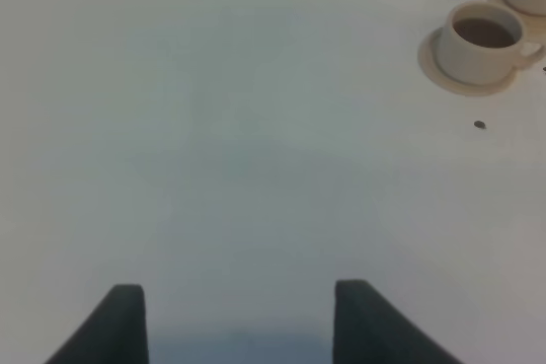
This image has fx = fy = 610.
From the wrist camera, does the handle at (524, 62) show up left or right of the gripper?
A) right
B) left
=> A
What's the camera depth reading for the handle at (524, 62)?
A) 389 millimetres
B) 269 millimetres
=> A
